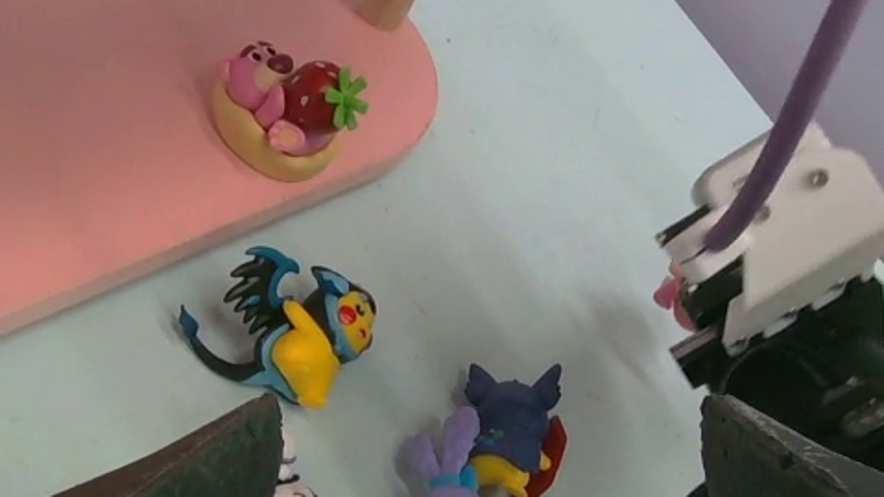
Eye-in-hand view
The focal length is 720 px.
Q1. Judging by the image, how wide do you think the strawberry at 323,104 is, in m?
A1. ~0.032 m

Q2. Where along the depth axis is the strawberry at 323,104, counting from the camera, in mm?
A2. ~308 mm

